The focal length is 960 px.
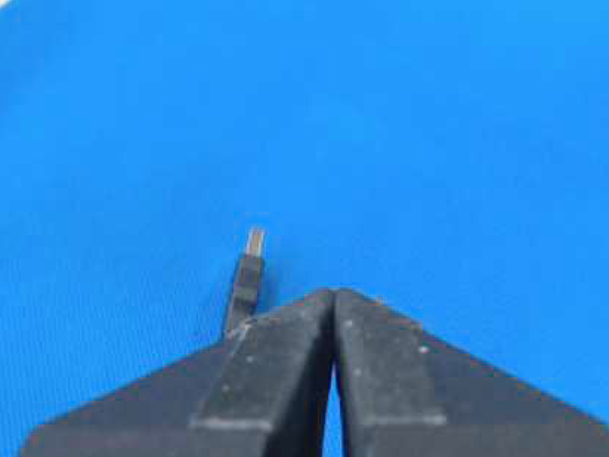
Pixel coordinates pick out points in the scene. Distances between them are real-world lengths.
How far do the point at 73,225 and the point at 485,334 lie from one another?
0.12 meters

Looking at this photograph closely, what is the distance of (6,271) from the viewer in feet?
0.85

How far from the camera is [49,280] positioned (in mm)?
259

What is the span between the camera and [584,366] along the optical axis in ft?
0.88

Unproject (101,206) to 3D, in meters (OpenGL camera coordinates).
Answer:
(-0.058, 0.006, -0.279)

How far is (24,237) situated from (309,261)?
0.260 feet

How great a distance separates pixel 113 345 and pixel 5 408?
0.03 meters

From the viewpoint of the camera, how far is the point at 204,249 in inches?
10.79

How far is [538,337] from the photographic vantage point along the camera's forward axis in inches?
10.71

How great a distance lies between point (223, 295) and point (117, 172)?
5.4cm

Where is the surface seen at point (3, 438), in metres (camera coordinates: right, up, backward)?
(-0.071, -0.049, -0.227)

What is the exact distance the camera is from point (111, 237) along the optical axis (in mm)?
272

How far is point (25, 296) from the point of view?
0.834 ft

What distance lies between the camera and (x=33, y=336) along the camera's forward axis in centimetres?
24.7

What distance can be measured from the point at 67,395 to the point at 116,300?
0.03 m

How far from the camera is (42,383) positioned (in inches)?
9.36

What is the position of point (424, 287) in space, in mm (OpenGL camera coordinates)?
(35, -17, -278)
